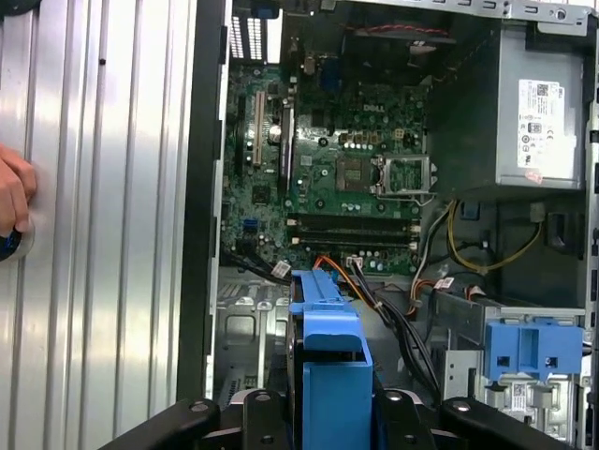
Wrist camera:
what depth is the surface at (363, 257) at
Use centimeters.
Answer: 45cm
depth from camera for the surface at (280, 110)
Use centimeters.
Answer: 44cm
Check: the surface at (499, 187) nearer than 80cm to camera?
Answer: Yes
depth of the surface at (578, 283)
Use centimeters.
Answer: 32cm
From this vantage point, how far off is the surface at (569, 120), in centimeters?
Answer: 32cm
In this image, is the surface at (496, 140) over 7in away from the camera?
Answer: Yes
